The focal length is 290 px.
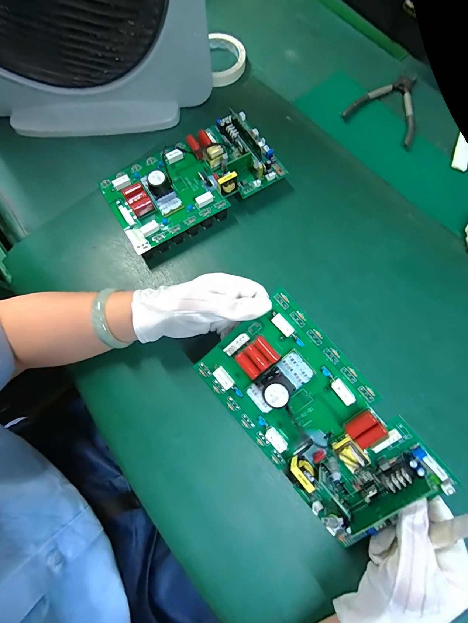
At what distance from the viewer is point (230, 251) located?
40.1 cm

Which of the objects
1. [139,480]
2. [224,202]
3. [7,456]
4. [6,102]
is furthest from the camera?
[6,102]

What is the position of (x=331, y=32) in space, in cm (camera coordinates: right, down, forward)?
(17.5, -50.1, 51.8)

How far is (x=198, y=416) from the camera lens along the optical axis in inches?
13.33

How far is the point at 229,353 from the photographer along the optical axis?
0.293 metres

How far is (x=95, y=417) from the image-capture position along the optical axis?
1.153ft

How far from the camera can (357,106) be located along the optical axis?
449mm

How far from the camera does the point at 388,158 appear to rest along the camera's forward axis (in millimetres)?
434

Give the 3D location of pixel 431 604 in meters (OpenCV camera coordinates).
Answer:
(0.149, 0.221, 0.217)

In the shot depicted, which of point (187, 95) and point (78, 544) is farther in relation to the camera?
point (187, 95)

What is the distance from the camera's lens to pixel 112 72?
0.400 metres

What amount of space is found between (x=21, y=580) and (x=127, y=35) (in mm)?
565

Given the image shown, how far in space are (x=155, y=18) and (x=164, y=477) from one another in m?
0.538

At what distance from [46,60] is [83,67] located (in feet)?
0.144

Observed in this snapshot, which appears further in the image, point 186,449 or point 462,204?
point 462,204

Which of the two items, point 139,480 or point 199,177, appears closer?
point 139,480

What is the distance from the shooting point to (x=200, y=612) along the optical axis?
349mm

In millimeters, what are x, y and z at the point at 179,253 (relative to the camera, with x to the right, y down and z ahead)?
(-76, -82, 402)

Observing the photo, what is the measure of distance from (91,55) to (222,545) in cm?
61.0

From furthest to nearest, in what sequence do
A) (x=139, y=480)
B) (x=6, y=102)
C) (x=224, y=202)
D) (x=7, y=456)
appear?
(x=6, y=102)
(x=224, y=202)
(x=139, y=480)
(x=7, y=456)

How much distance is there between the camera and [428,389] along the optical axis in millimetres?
343

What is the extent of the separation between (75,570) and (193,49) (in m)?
0.607

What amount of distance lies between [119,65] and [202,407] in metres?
0.467
